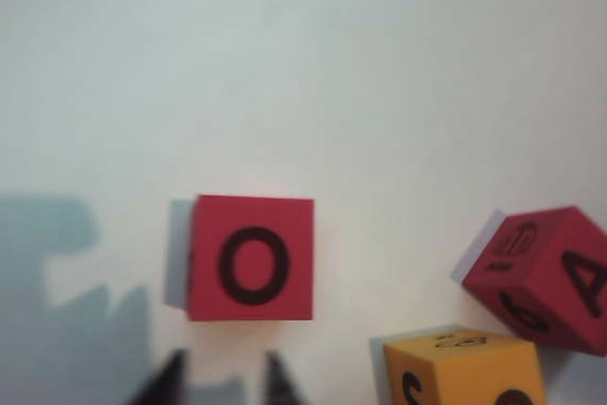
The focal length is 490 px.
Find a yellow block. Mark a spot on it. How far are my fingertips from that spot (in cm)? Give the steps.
Where the fingertips would meet: pixel (225, 369), depth ≈ 9.5 cm
Yellow block: pixel (460, 379), depth ≈ 20.9 cm
Ahead = object depth - fingertip depth = 20.9 - 9.5 = 11.4 cm
Right of the fingertips ≈ 8.9 cm
Down from the fingertips ≈ 5.0 cm
Straight-line distance = sqrt(ahead^2 + right^2 + down^2) = sqrt(11.4^2 + 8.9^2 + 5.0^2) = 15.3 cm
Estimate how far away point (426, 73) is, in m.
0.300
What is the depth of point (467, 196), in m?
0.287
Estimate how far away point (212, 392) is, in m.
0.237
